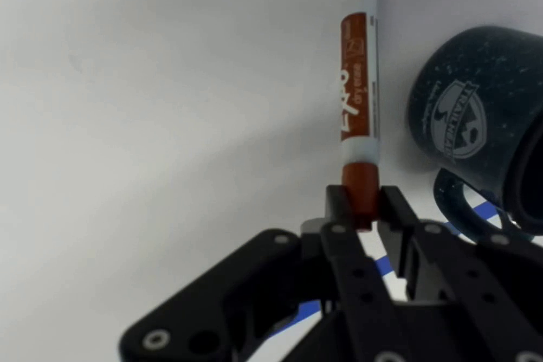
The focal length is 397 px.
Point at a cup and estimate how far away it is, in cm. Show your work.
Pixel: (502, 113)
Edge pixels: (505, 212), (541, 37)
Apparent size = √((541 − 505)² + (212 − 37)²) = 179 px
True size ≈ 9.6 cm
Distance from the camera = focal length × true size / apparent size = 397 × 9.6 / 179 = 21.3 cm
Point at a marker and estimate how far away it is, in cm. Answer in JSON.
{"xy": [358, 79], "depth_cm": 17.9}
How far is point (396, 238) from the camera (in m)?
0.137
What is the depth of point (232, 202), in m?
0.253
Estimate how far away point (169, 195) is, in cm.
23.5
